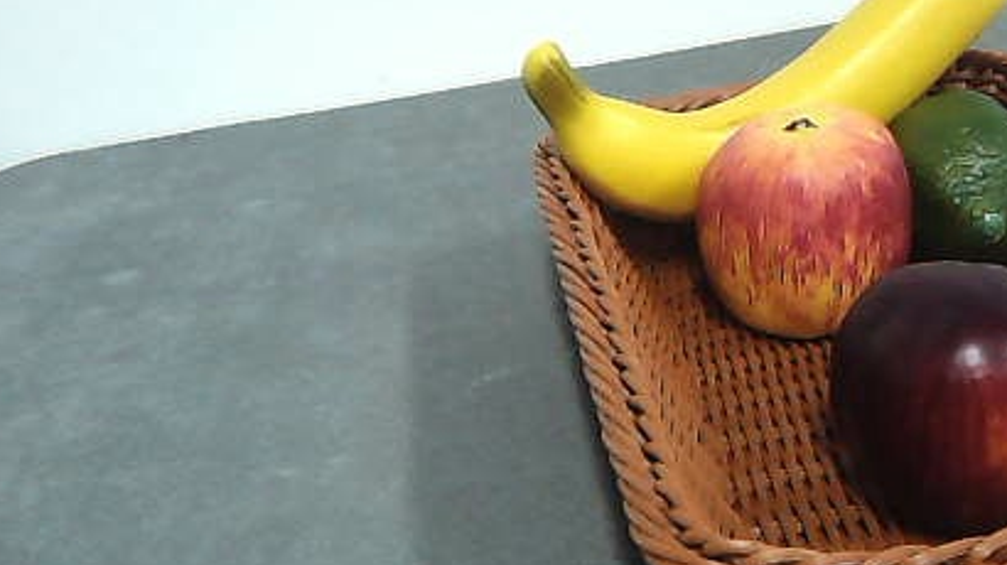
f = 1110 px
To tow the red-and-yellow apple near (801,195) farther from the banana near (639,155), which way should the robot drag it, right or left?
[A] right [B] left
[A] right
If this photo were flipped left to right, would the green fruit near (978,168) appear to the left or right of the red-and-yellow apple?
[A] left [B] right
[A] left
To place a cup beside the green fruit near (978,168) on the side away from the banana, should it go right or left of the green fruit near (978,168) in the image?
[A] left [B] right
[B] right
